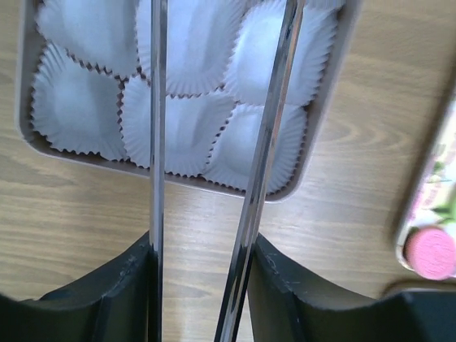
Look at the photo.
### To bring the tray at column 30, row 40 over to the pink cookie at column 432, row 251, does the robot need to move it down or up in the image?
Down

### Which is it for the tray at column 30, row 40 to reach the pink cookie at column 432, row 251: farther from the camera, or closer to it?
Farther

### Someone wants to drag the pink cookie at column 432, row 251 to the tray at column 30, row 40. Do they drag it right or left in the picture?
Left

